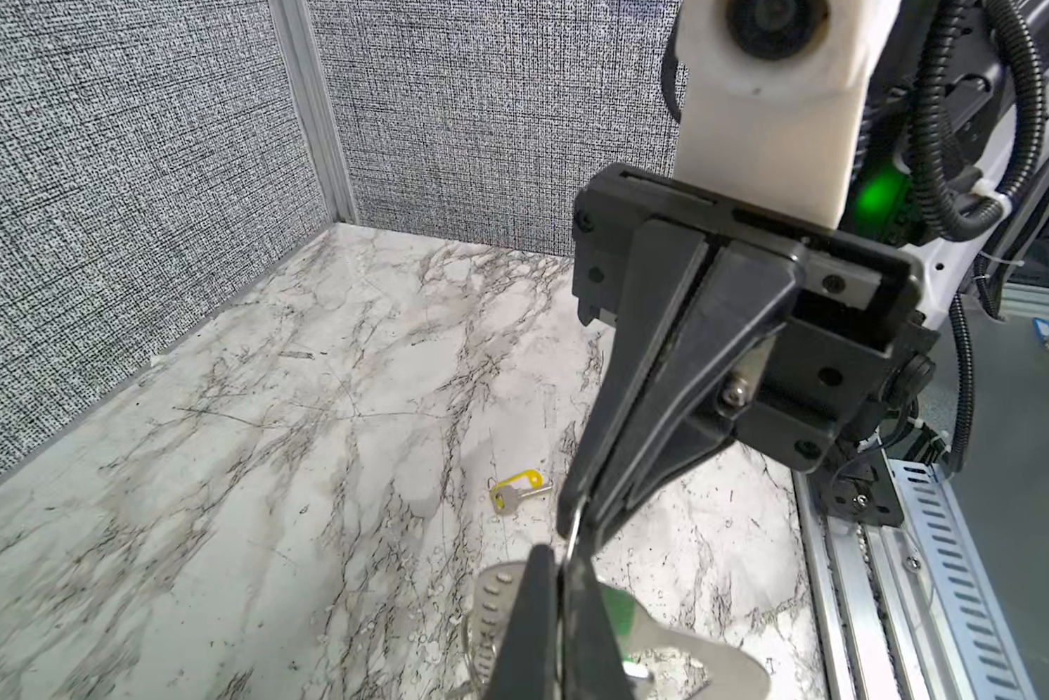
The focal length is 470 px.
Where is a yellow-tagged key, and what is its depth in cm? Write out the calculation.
Location: (517, 490)
Opposite edges: (492, 503), (545, 480)
Apparent size = sqrt((545 - 492)^2 + (503 - 480)^2) = 58 px
Real size ≈ 5.1 cm
Distance = focal length * real size / apparent size = 470 * 5.1 / 58 = 41.3 cm
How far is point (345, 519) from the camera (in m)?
0.407
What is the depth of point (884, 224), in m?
0.224
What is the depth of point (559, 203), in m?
0.767
